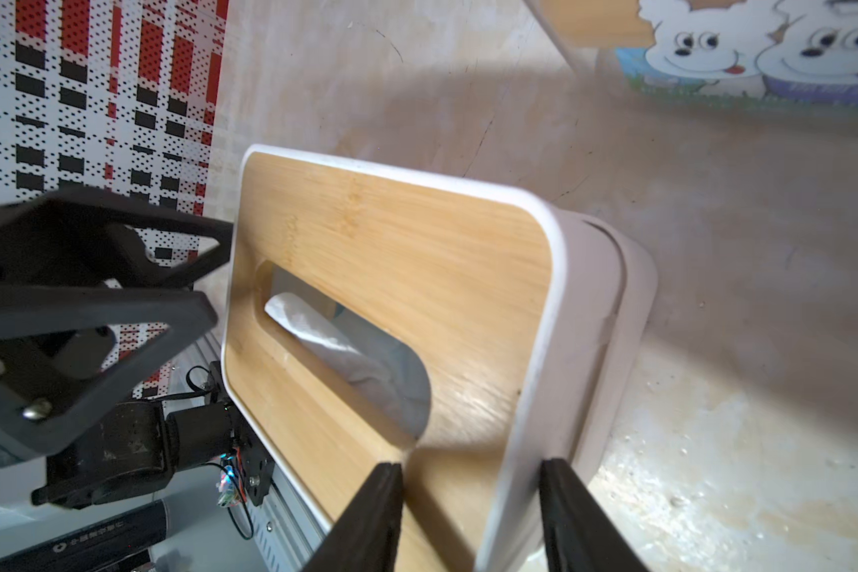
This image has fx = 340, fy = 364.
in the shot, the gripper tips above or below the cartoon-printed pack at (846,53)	below
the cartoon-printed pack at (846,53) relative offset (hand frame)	9.9 cm right, 10.2 cm up, 4.4 cm forward
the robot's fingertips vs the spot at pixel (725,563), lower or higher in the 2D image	higher
